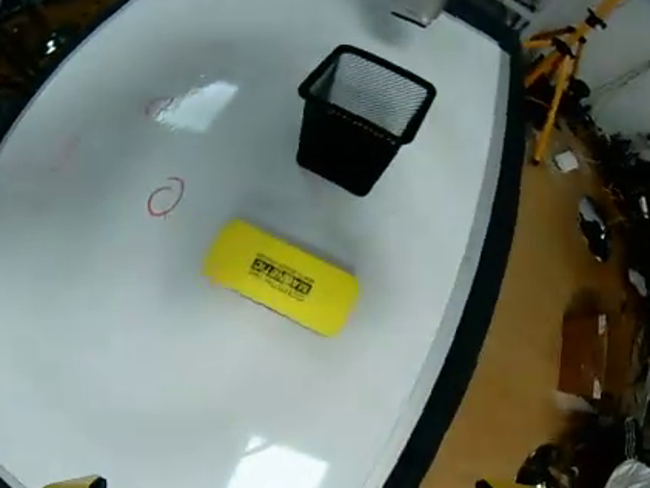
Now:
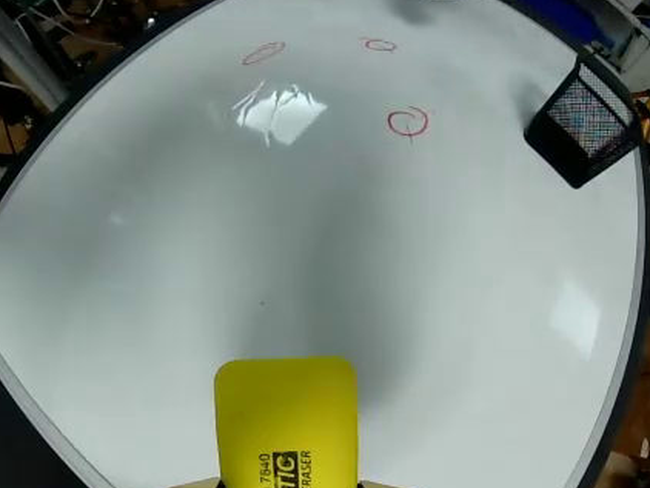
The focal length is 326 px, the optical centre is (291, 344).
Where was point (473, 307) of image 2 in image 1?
[217, 360]
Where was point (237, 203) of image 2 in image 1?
[57, 314]
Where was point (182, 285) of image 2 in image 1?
[41, 376]
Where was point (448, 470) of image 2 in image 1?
[222, 481]
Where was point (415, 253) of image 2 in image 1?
[165, 327]
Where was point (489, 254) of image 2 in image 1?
[231, 310]
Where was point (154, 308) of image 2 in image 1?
[32, 392]
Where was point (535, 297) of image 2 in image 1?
[285, 336]
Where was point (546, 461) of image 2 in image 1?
[324, 471]
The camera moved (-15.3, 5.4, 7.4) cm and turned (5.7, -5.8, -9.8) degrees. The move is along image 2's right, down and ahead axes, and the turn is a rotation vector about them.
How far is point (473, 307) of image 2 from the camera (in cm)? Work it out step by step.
In image 1: (217, 360)
Lens distortion: too large to triangulate
Estimated depth: about 18.3 cm
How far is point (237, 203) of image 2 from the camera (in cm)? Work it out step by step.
In image 1: (57, 314)
Lens distortion: too large to triangulate
Estimated depth: about 19.6 cm
